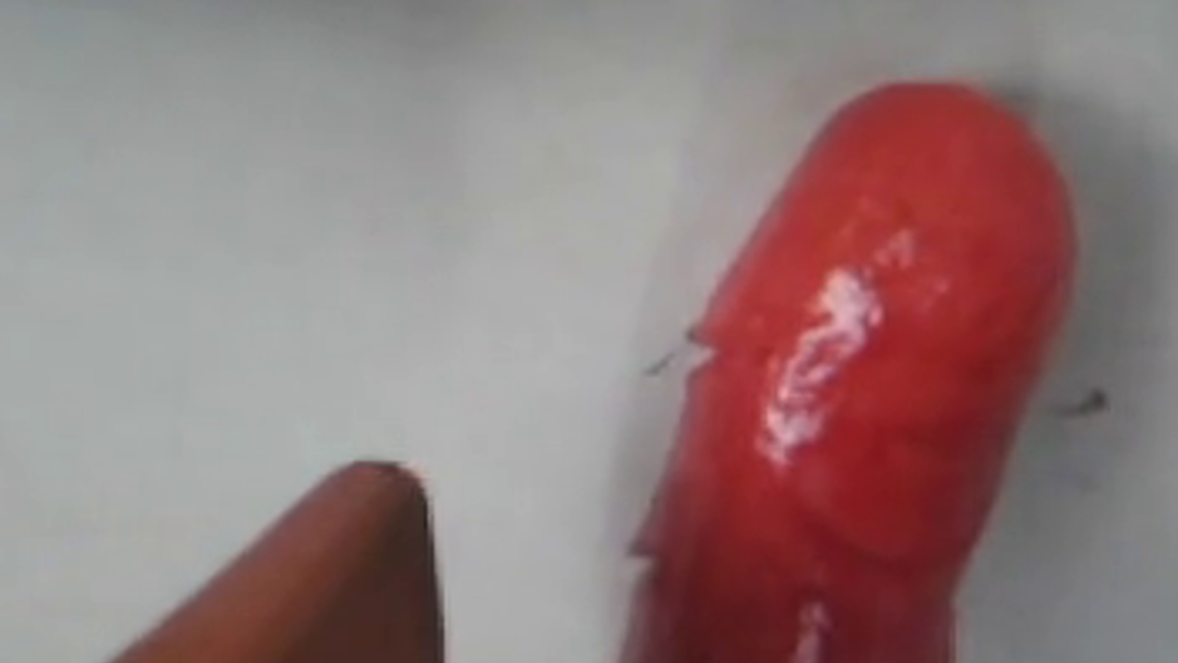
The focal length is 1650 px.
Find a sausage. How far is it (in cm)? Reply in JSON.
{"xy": [843, 526], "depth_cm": 12.7}
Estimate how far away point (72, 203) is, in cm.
14.8
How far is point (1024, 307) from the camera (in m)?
0.128
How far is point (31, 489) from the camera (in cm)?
15.4
